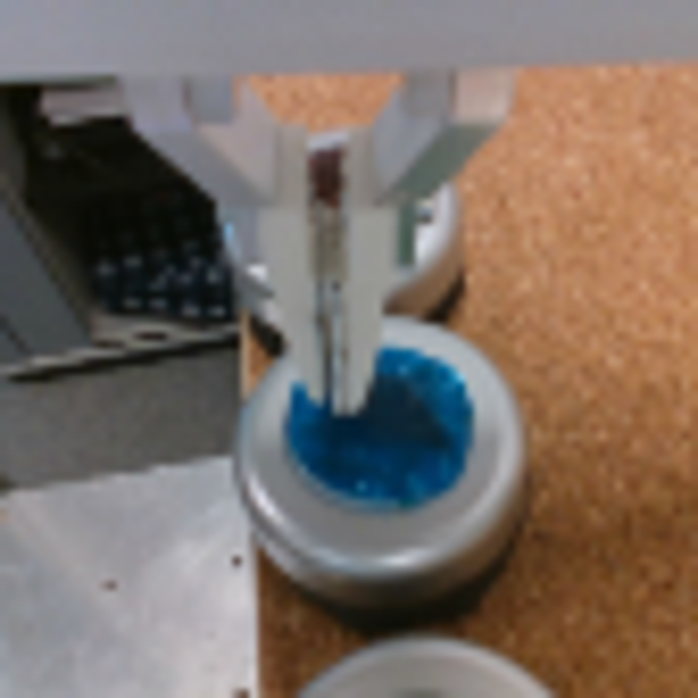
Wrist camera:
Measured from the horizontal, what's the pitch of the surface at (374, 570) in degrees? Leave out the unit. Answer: 59
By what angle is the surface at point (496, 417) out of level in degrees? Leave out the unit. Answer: 15
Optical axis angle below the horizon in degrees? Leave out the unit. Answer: 54
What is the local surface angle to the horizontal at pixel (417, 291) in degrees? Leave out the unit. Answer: 85
